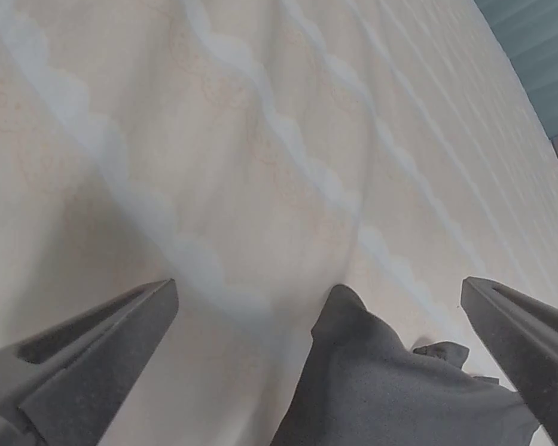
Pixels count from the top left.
<question>distance camera the surface at (283, 308)</question>
<answer>The camera is 13.3 cm from the surface at (283, 308).</answer>
<question>The surface at (245, 189) and the surface at (298, 122): which of them is farther from the lens?</question>
<answer>the surface at (298, 122)</answer>
<question>For this image, determine the depth of the surface at (285, 360).</question>
<answer>Roughly 12.9 cm.</answer>
<question>Find the real distance, not the image one, between the surface at (422, 343) and the surface at (245, 189).</question>
<answer>About 15.3 cm.</answer>
<question>Along the viewing direction, how far away is the surface at (548, 290)?</question>
<answer>44.0 cm from the camera.</answer>
<question>Give the depth of the surface at (284, 224) relative to the camera.</question>
<answer>Roughly 13.9 cm from the viewpoint.</answer>
<question>Does the surface at (422, 343) sit beyond the 30 cm mark from the camera? Yes or no?</question>
<answer>no</answer>
